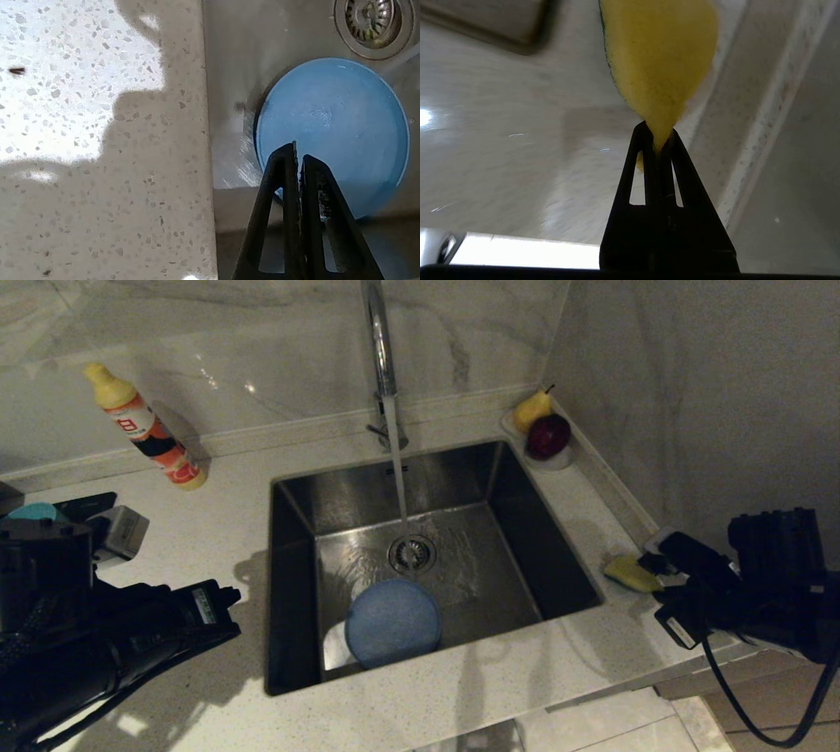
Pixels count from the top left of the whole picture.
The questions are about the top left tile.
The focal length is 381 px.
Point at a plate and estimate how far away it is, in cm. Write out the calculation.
Position in the image: (332, 131)
Edge pixels: (268, 94), (406, 166)
Size in pixels = √((406 - 268)² + (166 - 94)²) = 156 px
Actual size ≈ 19.9 cm
Distance = focal length × actual size / size in pixels = 381 × 19.9 / 156 = 48.6 cm
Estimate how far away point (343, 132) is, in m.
0.473
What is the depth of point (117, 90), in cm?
22.2
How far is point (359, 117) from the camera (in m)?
0.475
